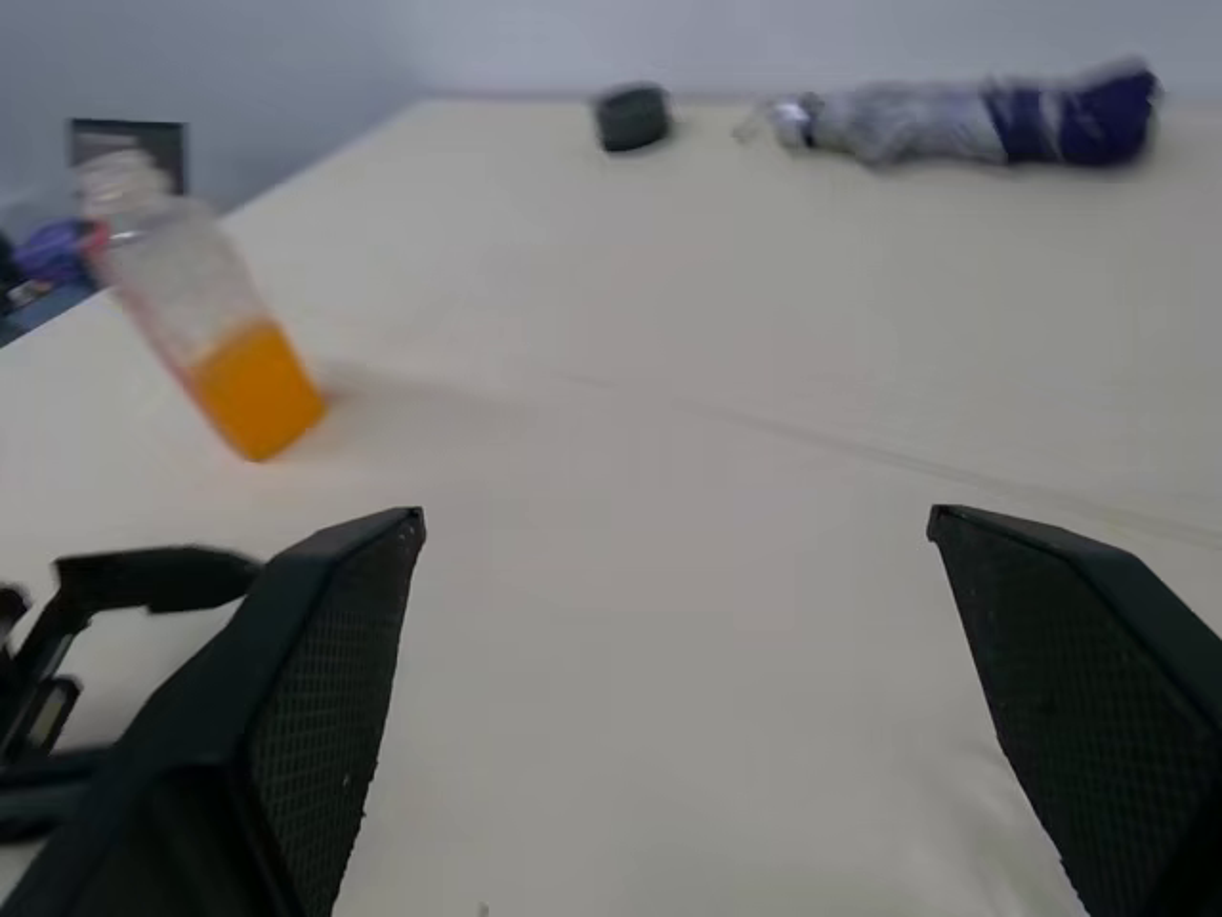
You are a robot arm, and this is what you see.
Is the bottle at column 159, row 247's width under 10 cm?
Yes
